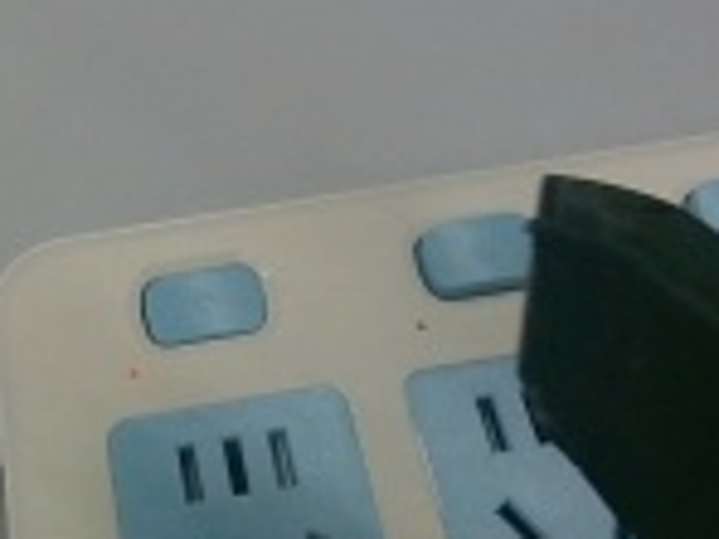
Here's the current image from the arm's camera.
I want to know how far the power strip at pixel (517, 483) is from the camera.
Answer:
6.0 inches
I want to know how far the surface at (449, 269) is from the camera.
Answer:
6.4 inches
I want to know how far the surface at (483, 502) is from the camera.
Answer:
5.9 inches
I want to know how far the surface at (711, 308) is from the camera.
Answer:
3.2 inches
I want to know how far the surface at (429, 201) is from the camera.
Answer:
6.7 inches
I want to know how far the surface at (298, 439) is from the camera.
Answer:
5.9 inches
